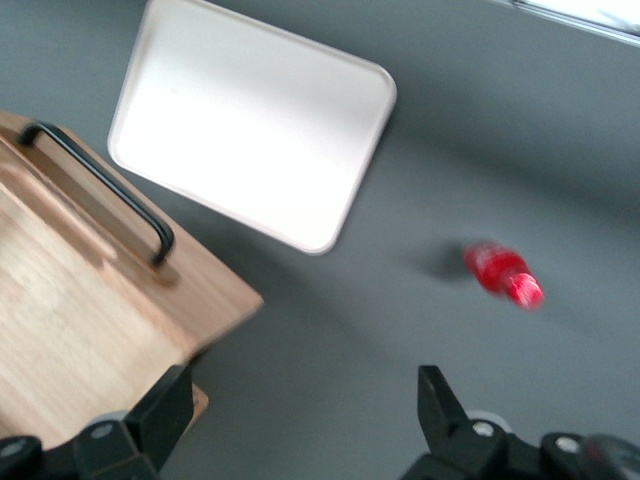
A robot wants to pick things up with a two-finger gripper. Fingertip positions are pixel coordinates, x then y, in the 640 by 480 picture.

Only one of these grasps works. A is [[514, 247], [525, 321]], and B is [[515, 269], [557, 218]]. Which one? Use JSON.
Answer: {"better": "A", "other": "finger_hits_object"}

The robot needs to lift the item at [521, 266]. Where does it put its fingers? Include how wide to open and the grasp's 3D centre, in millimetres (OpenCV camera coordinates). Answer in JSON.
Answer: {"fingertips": [[497, 303], [528, 262]], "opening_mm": 51, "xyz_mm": [189, 42, 385]}

